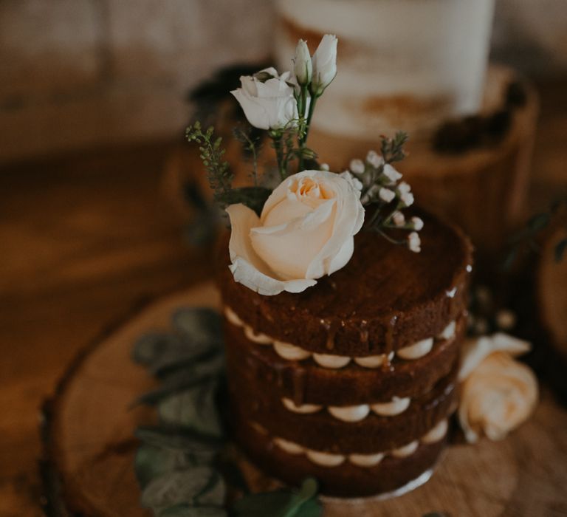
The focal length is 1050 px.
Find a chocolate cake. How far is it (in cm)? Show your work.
Pixel: (351, 365)
Edge pixels: (262, 467), (464, 236)
Apparent size = √((464 - 262)² + (467 - 236)²) = 307 px
Actual size ≈ 16.0 cm
Distance = focal length · actual size / apparent size = 1050 · 16.0 / 307 = 54.7 cm
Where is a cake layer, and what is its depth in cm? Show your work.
Pixel: (365, 295)
Edge pixels: (243, 320), (466, 275)
Apparent size = √((466 - 243)² + (320 - 275)²) = 227 px
Actual size ≈ 11.6 cm
Distance = focal length · actual size / apparent size = 1050 · 11.6 / 227 = 53.7 cm
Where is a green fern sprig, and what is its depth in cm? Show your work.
Pixel: (212, 160)
Edge pixels: (196, 122), (227, 196)
Apparent size = √((227 - 196)² + (196 - 122)²) = 80 px
Actual size ≈ 4.0 cm
Distance = focal length · actual size / apparent size = 1050 · 4.0 / 80 = 52.5 cm
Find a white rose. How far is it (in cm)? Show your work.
Pixel: (296, 233)
Edge pixels: (234, 277), (356, 190)
Apparent size = √((356 - 234)² + (277 - 190)²) = 150 px
Actual size ≈ 7.3 cm
Distance = focal length · actual size / apparent size = 1050 · 7.3 / 150 = 51.1 cm
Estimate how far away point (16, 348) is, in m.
0.776
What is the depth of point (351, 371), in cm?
53.2
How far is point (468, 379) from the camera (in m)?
0.623
